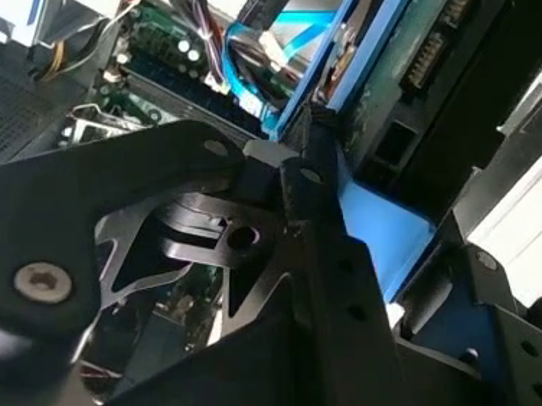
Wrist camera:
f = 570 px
**Question:** What depth would a depth sensor at the camera report for the point at [271, 398]?
**Answer:** around 2.8 in

**Question:** What depth would a depth sensor at the camera report for the point at [293, 268]?
**Answer:** around 3.6 in

**Question:** Which is nearer to us in this shot, the point at [365, 174] or the point at [342, 282]?
**Answer:** the point at [342, 282]

**Question:** Where along the depth axis is the disk at [438, 26], counting from the camera?
**Answer:** around 4.5 in

